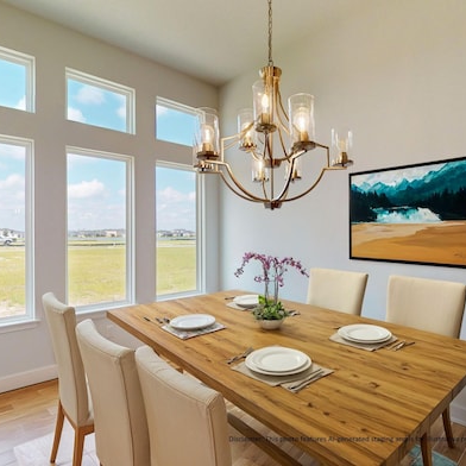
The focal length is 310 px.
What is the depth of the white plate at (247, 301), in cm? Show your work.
Opposite edges: (233, 301), (259, 301)
Real size ≈ 19.7 cm
Apparent size = 259 - 233 = 26 px
Distance = focal length · real size / apparent size = 310 · 19.7 / 26 = 234.9 cm
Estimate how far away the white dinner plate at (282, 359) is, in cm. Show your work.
Opposite edges: (244, 359), (312, 363)
Real size ≈ 28.8 cm
Apparent size = √((312 - 244)² + (363 - 359)²) = 68 px
Distance = focal length · real size / apparent size = 310 · 28.8 / 68 = 131.3 cm
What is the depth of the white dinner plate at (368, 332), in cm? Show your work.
Opposite edges: (337, 331), (392, 336)
Real size ≈ 29.2 cm
Apparent size = √((392 - 337)² + (336 - 331)²) = 55 px
Distance = focal length · real size / apparent size = 310 · 29.2 / 55 = 164.6 cm
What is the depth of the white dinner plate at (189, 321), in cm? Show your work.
Opposite edges: (168, 323), (216, 320)
Real size ≈ 28.1 cm
Apparent size = √((216 - 168)² + (323 - 320)²) = 48 px
Distance = focal length · real size / apparent size = 310 · 28.1 / 48 = 181.5 cm
